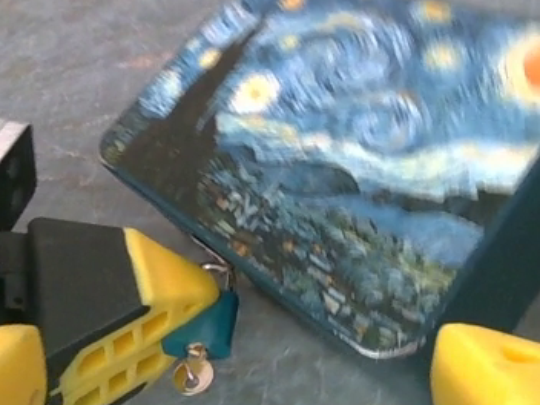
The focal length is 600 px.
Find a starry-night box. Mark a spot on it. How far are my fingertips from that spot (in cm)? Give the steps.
Where the fingertips would meet: at (238, 354), depth ≈ 9.3 cm
Starry-night box: at (385, 152), depth ≈ 20.6 cm
Ahead = object depth - fingertip depth = 20.6 - 9.3 = 11.3 cm
Right of the fingertips ≈ 5.1 cm
Down from the fingertips ≈ -2.7 cm
Distance = √(ahead² + right² + down²) = √(11.3² + 5.1² + (-2.7)²) = 12.7 cm
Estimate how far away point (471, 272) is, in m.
0.17
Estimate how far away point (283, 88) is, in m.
0.25
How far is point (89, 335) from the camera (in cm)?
18.2
